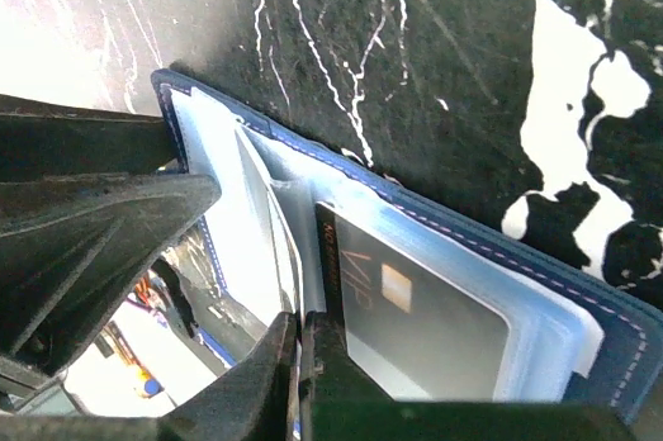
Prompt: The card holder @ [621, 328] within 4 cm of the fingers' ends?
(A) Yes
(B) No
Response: B

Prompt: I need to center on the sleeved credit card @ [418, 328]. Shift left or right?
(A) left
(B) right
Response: B

